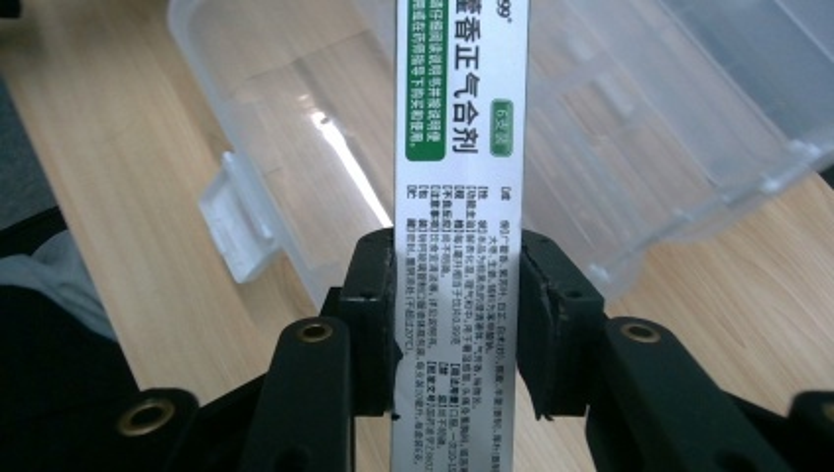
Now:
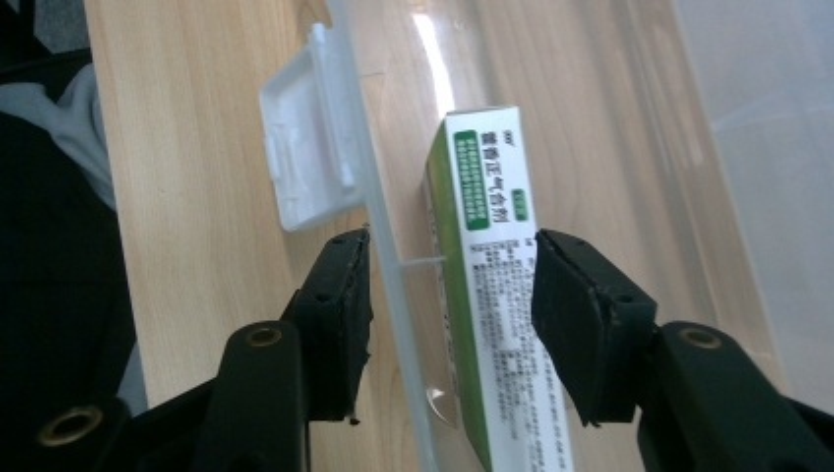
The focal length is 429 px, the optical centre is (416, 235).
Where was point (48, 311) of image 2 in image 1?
[63, 421]
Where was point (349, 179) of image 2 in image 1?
[268, 233]
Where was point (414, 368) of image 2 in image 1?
hidden
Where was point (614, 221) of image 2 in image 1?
hidden
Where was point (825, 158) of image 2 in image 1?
[585, 140]
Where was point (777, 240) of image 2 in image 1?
[575, 199]
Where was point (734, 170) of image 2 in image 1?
[533, 163]
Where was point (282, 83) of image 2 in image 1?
[212, 193]
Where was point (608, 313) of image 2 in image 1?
on the gripper
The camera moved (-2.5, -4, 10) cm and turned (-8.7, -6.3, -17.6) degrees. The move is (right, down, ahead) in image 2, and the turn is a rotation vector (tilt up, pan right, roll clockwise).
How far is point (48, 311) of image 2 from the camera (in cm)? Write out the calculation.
In image 1: (63, 421)
Lens distortion: small
Corrected for the turn = (63, 421) rotated by (8.7, 6.3, 17.6) degrees = (120, 244)
Shift in x = 120 - 48 = 72 px
Pixels from centre = 120 - 416 = -296 px
Depth = (focal length * move right - pixels from centre * move ahead) / shift = (429 * (-2.5) - (-296) * 10) / 72 = (-1072.5 - (-2960)) / 72 = 1887.5 / 72 = 26.2 cm
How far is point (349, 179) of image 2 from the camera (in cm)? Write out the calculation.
In image 1: (268, 233)
Lens distortion: small
Corrected for the turn = (268, 233) rotated by (8.7, 6.3, 17.6) degrees = (333, 132)
Shift in y = 132 - 179 = -47 px
Pixels from centre = 132 - 235 = -103 px
Depth = (focal length * move down - pixels from centre * move ahead) / shift = (429 * (-4) - (-103) * 10) / (-47) = (-1716 - (-1030)) / (-47) = -686 / (-47) = 14.6 cm
